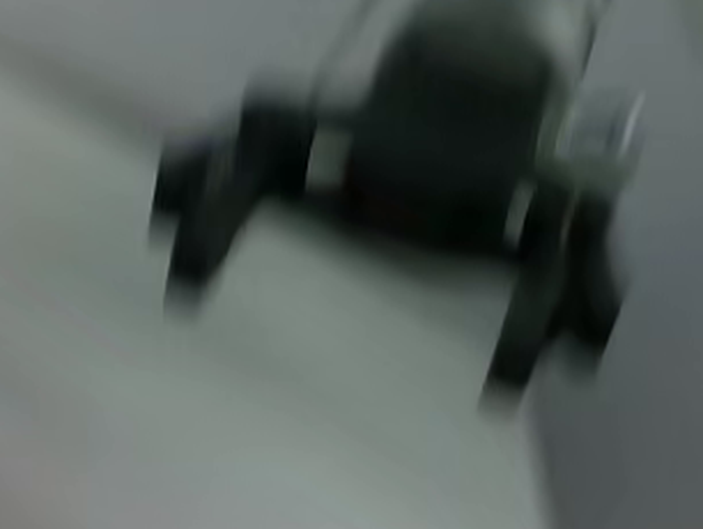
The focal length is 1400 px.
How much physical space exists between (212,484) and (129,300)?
0.375ft

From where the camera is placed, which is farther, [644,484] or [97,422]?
[644,484]

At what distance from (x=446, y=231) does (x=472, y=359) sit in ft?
1.168

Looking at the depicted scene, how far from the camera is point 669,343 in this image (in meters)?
0.914

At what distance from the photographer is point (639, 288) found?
901 millimetres

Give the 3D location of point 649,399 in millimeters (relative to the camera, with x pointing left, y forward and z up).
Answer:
(-193, 930, -87)

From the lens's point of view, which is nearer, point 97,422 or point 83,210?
point 97,422

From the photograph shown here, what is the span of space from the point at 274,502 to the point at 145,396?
6.5 cm

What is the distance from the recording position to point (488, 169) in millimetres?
391

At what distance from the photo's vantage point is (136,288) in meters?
0.614

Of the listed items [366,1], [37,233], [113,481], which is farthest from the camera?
[366,1]

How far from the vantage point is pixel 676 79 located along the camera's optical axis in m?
0.848

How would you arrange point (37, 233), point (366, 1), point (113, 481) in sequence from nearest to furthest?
point (113, 481), point (37, 233), point (366, 1)

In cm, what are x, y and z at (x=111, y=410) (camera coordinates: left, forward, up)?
(9.0, 52.2, -5.5)

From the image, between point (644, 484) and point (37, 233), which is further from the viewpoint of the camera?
point (644, 484)

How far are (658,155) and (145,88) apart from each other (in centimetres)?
31.6

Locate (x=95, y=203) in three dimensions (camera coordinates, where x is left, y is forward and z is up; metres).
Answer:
(0.122, 0.662, 0.029)

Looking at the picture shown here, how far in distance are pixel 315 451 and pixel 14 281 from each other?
141mm

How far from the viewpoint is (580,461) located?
0.951 m

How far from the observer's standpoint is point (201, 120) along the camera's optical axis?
862mm

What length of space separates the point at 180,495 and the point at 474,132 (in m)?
0.184

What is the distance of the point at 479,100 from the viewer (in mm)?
402

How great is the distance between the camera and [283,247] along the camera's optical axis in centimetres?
73.6
